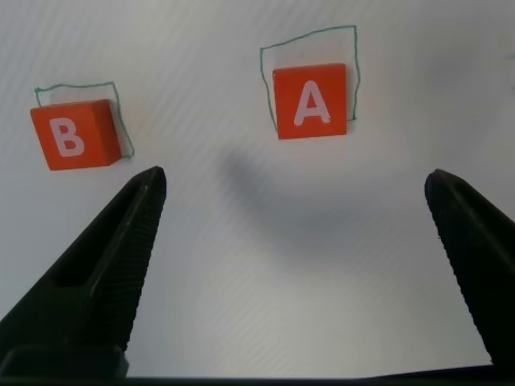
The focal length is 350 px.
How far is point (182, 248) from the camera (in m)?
0.19
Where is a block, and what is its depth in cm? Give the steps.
Pixel: (311, 85)
Edges: (276, 104), (346, 98)
Apparent size = √((346 − 276)² + (104 − 98)²) = 70 px
Physical size ≈ 2.9 cm
Distance = focal length × physical size / apparent size = 350 × 2.9 / 70 = 14.5 cm
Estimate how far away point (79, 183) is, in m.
0.18
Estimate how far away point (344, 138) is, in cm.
16.4
